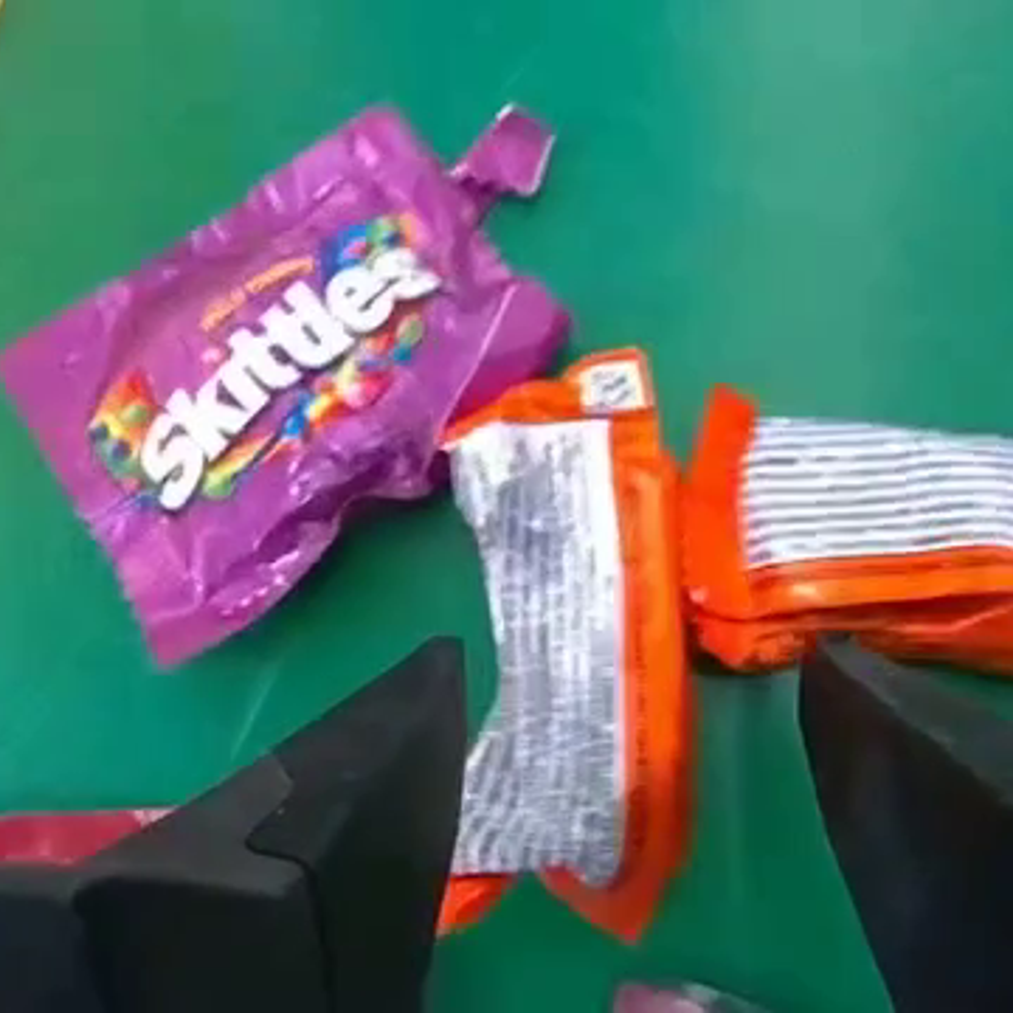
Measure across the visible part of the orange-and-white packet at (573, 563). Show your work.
True size ≈ 7.7 cm
Endpoints: (565, 900), (578, 363)
Apparent size = √((578 − 565)² + (900 − 363)²) = 537 px
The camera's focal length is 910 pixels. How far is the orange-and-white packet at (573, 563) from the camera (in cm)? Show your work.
Depth = focal length × true size / apparent size = 910 × 7.7 / 537 = 13.0 cm
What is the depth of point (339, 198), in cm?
15.3
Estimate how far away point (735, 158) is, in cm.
15.7
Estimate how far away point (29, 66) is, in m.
0.18
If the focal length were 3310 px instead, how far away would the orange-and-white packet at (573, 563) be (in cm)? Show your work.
Depth = focal length × true size / apparent size = 3310 × 7.7 / 537 = 47.5 cm
